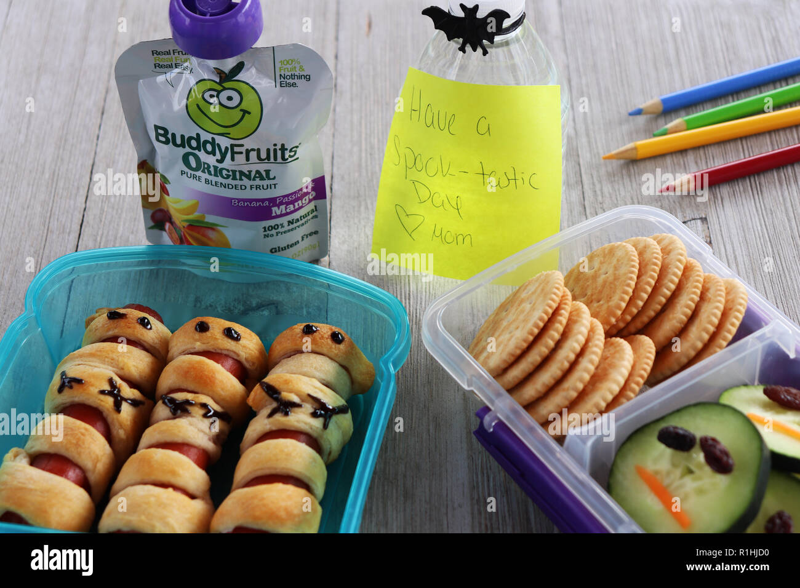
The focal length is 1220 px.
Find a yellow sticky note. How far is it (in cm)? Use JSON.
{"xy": [468, 173], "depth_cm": 49.0}
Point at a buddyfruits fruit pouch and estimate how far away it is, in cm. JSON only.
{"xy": [229, 146], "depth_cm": 46.3}
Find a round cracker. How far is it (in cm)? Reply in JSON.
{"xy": [692, 331], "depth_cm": 42.9}
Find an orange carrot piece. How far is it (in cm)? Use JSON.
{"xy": [663, 496], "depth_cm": 38.9}
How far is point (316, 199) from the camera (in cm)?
49.0
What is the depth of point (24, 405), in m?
0.448
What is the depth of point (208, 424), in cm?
42.2
